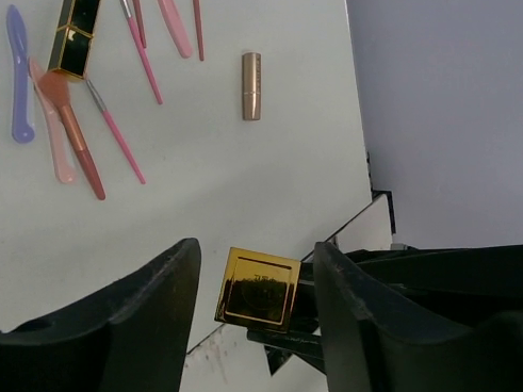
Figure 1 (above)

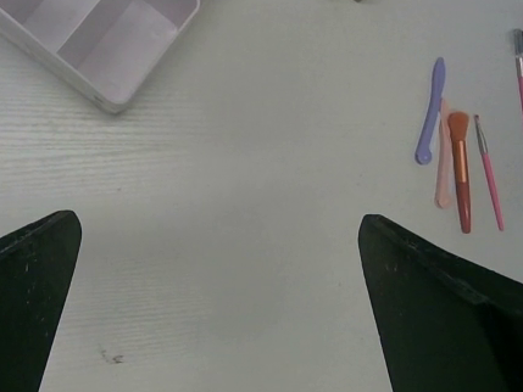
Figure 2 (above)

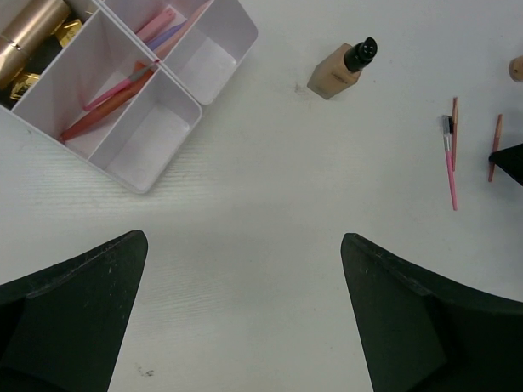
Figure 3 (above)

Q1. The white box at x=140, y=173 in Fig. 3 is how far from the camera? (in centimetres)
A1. 33.8

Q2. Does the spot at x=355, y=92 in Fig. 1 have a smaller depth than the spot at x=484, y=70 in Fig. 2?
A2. no

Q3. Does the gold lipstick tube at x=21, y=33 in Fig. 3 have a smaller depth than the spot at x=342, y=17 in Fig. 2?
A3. yes

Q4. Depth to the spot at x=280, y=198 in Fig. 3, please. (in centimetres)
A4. 38.8

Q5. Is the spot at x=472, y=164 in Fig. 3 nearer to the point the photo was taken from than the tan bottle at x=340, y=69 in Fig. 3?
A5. no

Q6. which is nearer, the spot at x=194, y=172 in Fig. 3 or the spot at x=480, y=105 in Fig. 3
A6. spot at x=194, y=172 in Fig. 3

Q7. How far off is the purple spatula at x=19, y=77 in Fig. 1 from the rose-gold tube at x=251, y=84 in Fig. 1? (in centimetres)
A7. 25.0

